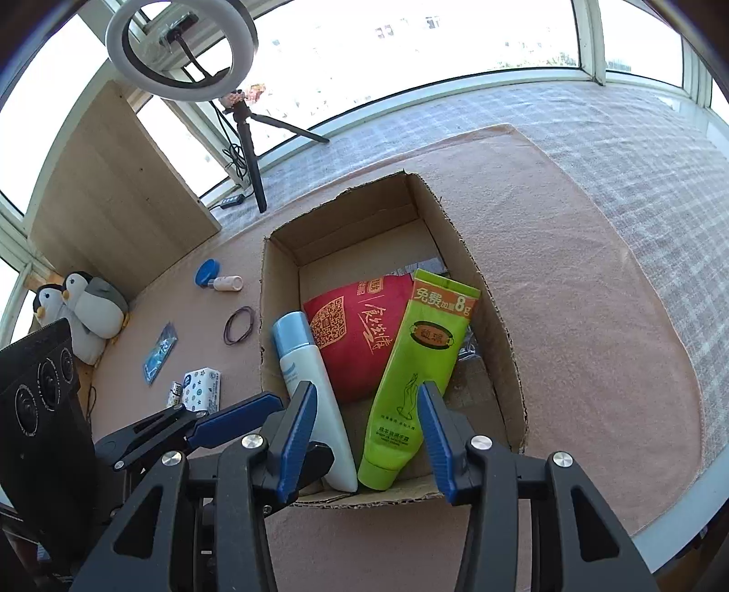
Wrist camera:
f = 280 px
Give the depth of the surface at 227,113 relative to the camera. 32.4 cm, roughly.
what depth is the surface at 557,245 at Estimated at 22.5 cm.
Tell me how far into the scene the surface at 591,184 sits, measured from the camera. 23.6 cm, roughly.
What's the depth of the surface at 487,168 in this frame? It's roughly 29.8 cm from the lens.
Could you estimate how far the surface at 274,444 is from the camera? The depth is 7.7 cm.
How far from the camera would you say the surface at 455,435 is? Approximately 8.0 cm.
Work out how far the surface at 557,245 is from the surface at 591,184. Approximately 13.2 cm.
